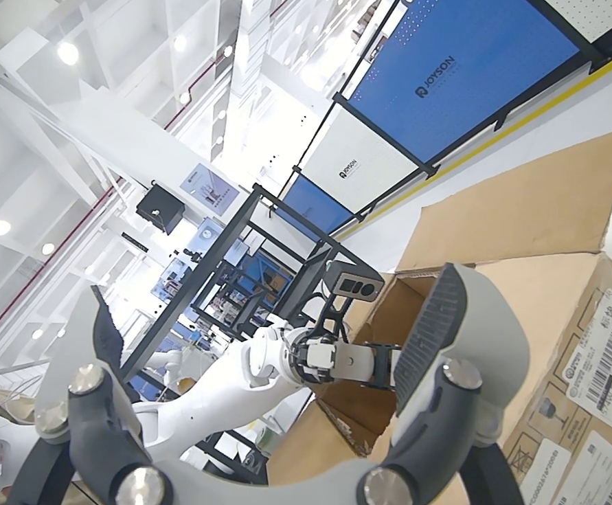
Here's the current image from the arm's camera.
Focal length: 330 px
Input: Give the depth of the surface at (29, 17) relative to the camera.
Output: ~265.8 centimeters
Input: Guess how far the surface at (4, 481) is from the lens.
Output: ~45.3 centimeters
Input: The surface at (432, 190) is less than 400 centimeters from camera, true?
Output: Yep
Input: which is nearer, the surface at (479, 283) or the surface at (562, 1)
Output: The surface at (479, 283)
